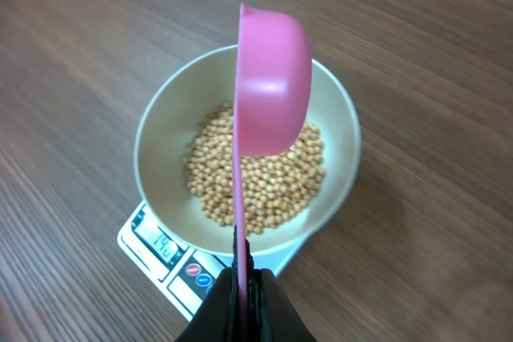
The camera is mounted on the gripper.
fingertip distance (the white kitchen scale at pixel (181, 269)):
8.5 in.
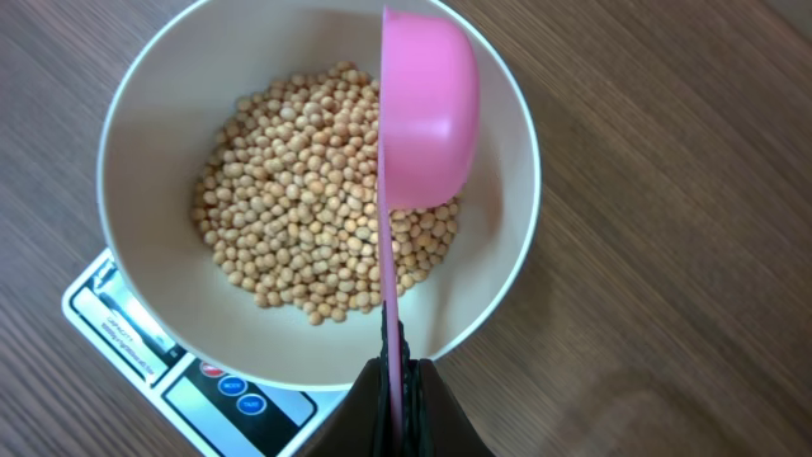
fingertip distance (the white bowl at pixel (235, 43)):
6.5 in.
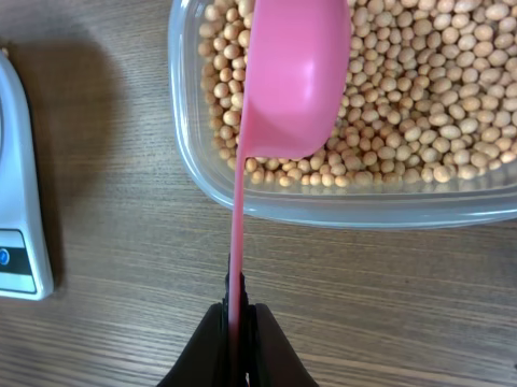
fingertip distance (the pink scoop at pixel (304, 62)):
3.3 in.
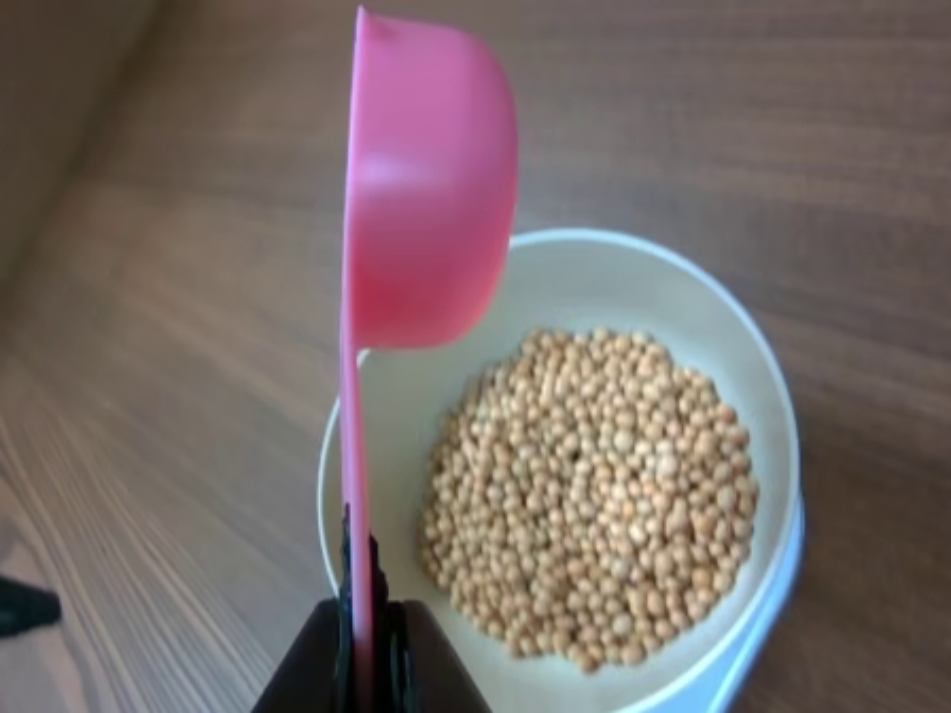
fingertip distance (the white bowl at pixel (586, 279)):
7.7 in.
